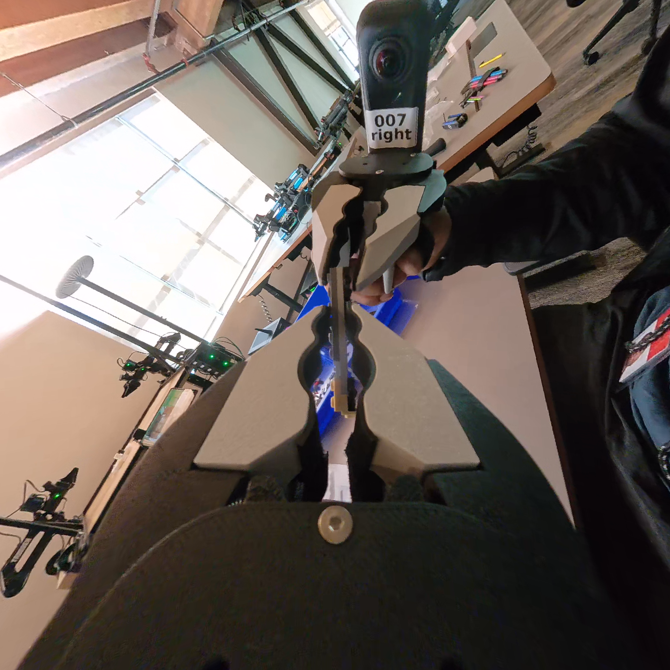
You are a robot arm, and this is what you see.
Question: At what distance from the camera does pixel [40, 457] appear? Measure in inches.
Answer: approx. 75.2 inches

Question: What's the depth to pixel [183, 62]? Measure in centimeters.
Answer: approx. 361.2 centimeters

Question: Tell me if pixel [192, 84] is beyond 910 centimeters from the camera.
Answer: no

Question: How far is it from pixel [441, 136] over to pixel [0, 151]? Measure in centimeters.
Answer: approx. 347.5 centimeters

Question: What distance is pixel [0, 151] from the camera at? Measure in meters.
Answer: approx. 2.304 meters

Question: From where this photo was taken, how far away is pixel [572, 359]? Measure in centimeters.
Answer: approx. 35.5 centimeters

